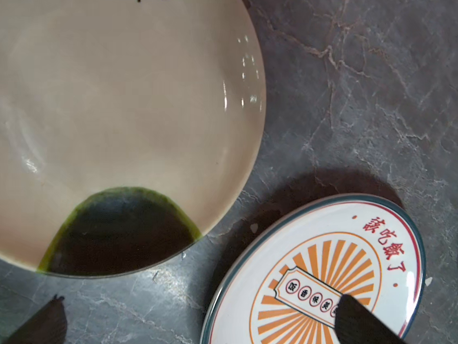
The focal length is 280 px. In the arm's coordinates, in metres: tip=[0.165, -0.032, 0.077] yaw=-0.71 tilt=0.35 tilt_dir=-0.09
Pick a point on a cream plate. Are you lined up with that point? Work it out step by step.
Cream plate: pixel (67, 81)
Spot straight below the gripper: (170, 225)
Error right in the picture: about -0.045 m
Error up in the picture: about 0.071 m
Picture right, in the arm's axes = (cos(yaw), sin(yaw)) = (cos(-0.71), sin(-0.71)) = (0.758, -0.652)
Picture up, in the arm's axes = (-sin(yaw), cos(yaw)) = (0.652, 0.758)
Move = error right * picture right + error up * picture up = -0.045 * (0.758, -0.652) + 0.071 * (0.652, 0.758) = (0.012, 0.083) m
Goal = tip + move = (0.165, -0.032) + (0.012, 0.083) = (0.177, 0.051) m
Length of the move = sqrt(0.012^2 + 0.083^2) = 0.084 m
Lined up (within 0.02 m)? 0.084 >= 0.02, so no
